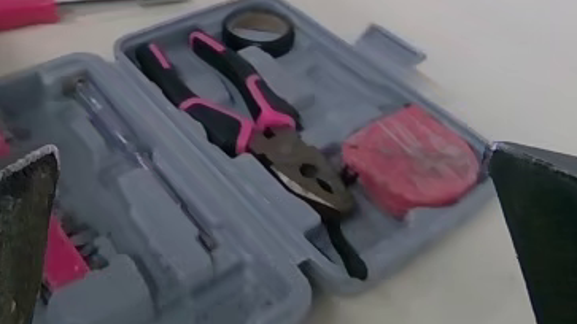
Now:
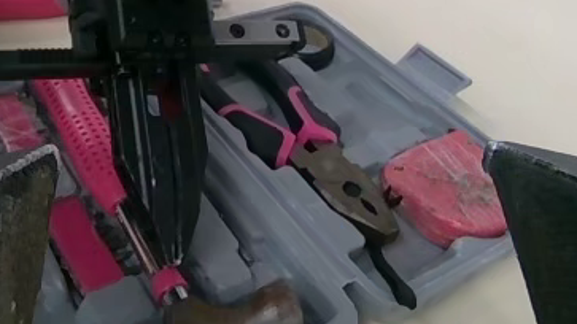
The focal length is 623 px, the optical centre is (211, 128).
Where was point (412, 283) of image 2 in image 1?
[365, 256]
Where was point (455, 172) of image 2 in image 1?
[409, 146]
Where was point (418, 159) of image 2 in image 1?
[373, 136]
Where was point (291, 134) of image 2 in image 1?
[250, 122]
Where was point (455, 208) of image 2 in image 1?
[408, 181]
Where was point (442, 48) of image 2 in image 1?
[402, 24]
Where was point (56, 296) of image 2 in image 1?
hidden
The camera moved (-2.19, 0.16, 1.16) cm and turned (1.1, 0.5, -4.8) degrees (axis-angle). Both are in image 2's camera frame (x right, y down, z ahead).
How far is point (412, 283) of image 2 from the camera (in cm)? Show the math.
In image 1: (365, 256)
Lens distortion: small
Without the rotation = (365, 256) rotated by (-1.1, -0.5, 4.8) degrees = (348, 280)
Disparity in x = 348 - 412 = -64 px
Pixels from centre = 348 - 211 = 137 px
Depth = (focal length * move right - pixels from centre * move ahead) / disparity = (623 * (-2.19) - 137 * 1.16) / (-64) = (-1364.37 - 158.92) / (-64) = -1523.29 / (-64) = 23.8 cm
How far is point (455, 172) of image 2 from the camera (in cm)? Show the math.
In image 1: (409, 146)
Lens distortion: small
Without the rotation = (409, 146) rotated by (-1.1, -0.5, 4.8) degrees = (401, 174)
Disparity in x = 401 - 455 = -54 px
Pixels from centre = 401 - 211 = 190 px
Depth = (focal length * move right - pixels from centre * move ahead) / disparity = (623 * (-2.19) - 190 * 1.16) / (-54) = (-1364.37 - 220.4) / (-54) = -1584.77 / (-54) = 29.3 cm
